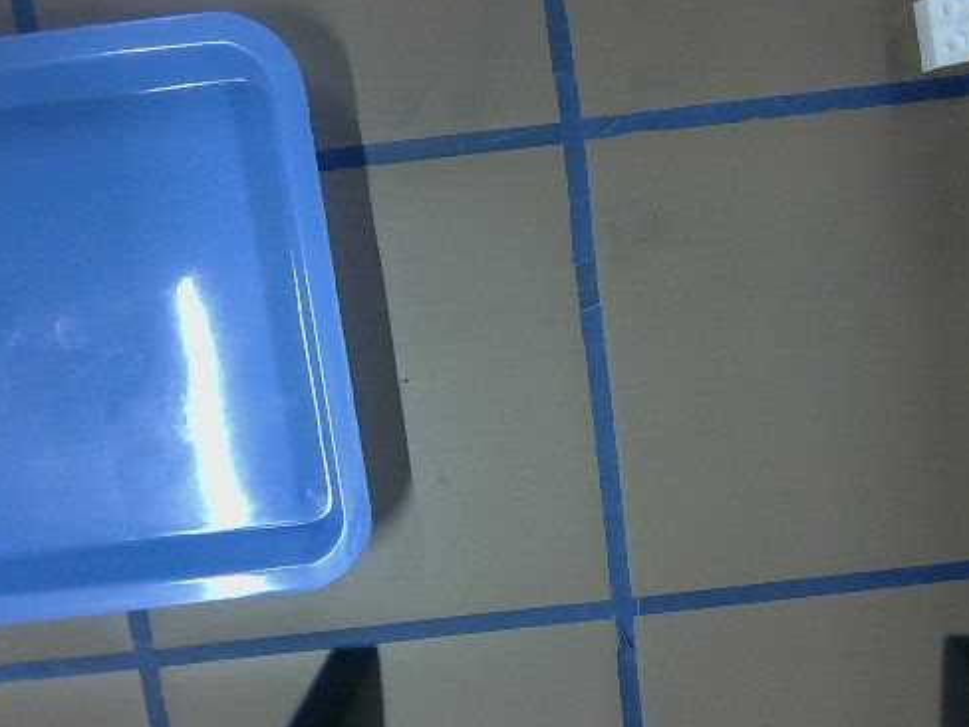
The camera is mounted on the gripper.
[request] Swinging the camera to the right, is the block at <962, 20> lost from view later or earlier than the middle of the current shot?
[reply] later
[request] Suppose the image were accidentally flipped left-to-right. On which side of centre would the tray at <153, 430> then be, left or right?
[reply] right
